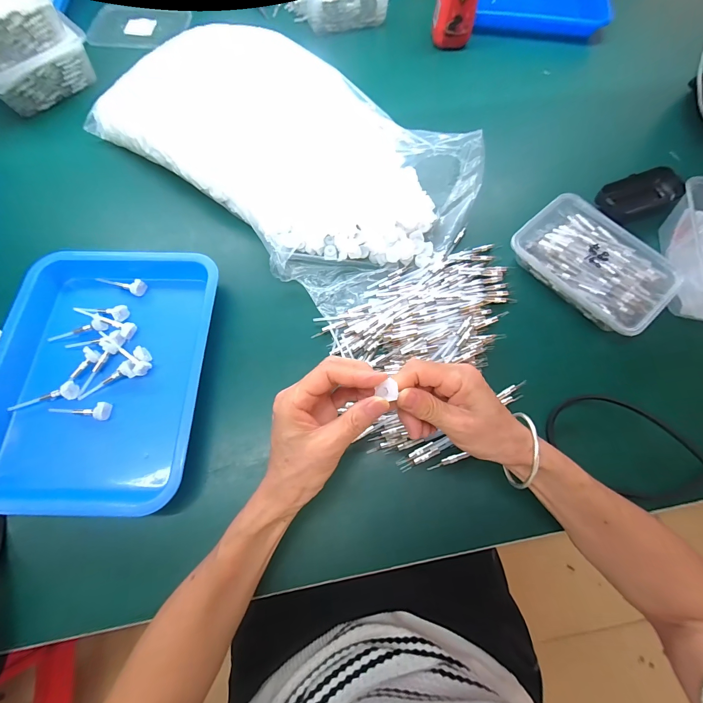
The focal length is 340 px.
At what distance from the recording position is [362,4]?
1.908 ft

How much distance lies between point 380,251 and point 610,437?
0.348 metres

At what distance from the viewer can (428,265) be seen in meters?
0.421

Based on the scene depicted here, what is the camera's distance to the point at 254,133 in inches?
17.93

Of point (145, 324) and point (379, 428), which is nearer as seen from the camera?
point (379, 428)

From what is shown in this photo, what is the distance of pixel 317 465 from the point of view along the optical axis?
0.241m

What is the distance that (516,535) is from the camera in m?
0.321

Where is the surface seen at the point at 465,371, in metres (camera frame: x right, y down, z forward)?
(0.090, 0.016, 0.264)

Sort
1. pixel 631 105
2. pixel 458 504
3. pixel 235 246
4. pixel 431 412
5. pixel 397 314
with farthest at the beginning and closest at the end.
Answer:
pixel 631 105, pixel 235 246, pixel 397 314, pixel 458 504, pixel 431 412

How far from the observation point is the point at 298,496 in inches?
9.64

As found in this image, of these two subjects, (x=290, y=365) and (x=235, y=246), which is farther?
(x=235, y=246)

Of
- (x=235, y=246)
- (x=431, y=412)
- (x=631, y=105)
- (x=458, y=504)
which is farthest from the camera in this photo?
(x=631, y=105)

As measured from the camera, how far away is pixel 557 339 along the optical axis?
415 mm

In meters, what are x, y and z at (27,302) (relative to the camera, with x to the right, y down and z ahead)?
(-0.370, -0.056, 0.383)

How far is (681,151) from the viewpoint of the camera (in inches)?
19.82

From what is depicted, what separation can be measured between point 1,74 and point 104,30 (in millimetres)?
229

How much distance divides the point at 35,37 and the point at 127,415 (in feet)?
1.879

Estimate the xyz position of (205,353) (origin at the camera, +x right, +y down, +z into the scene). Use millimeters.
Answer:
(-156, 2, 360)

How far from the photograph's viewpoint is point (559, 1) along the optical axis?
24.77 inches

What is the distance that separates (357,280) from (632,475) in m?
0.387

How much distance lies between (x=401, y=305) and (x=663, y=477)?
33.4cm

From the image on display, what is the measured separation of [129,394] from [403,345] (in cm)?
30.5

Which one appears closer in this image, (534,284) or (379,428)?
(379,428)
